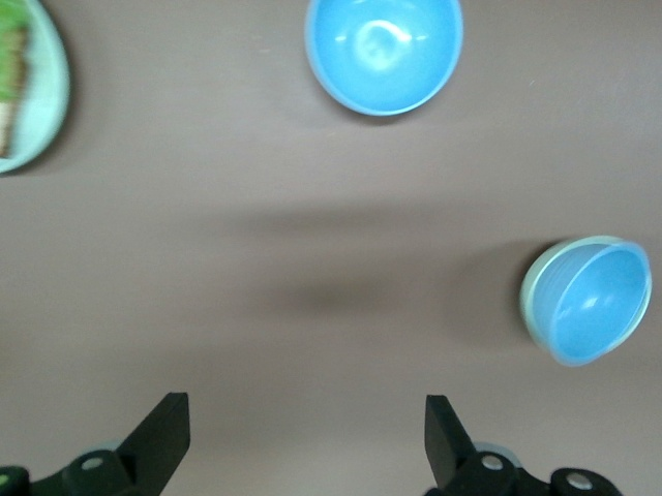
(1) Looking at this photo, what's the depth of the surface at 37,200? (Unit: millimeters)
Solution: 413 mm
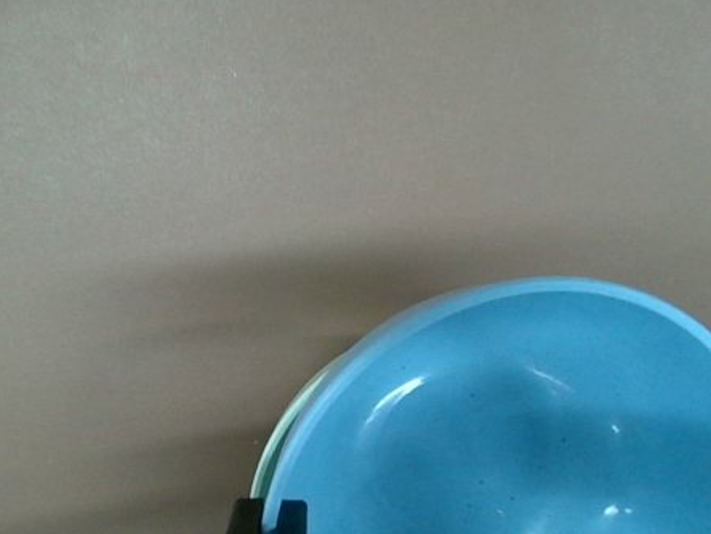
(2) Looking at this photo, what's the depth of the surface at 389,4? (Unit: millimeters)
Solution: 238 mm
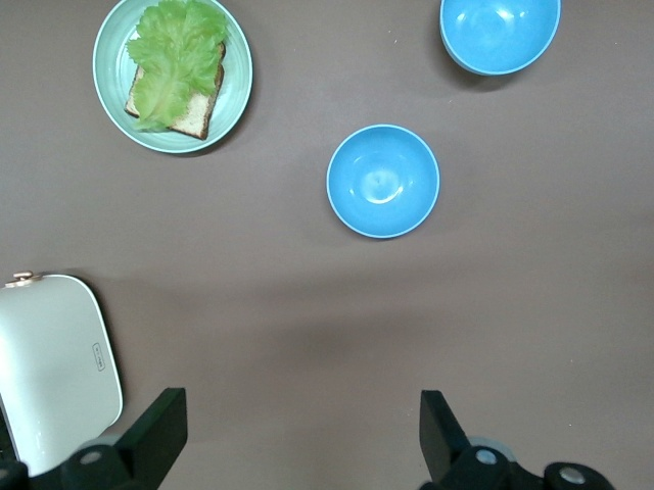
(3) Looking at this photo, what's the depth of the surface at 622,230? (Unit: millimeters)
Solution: 522 mm
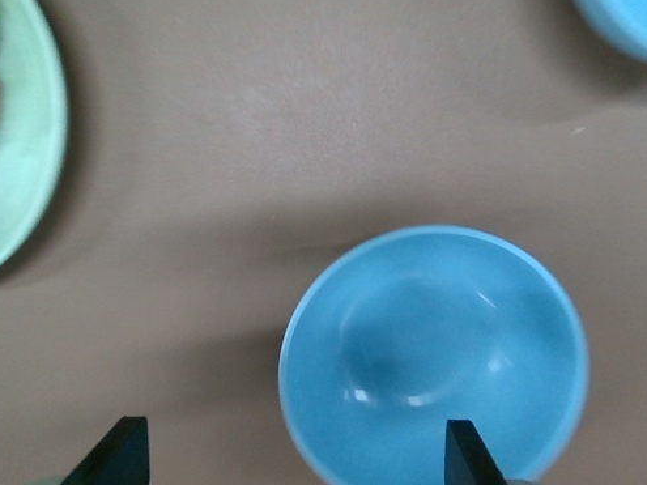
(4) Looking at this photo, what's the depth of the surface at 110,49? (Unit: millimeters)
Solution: 252 mm
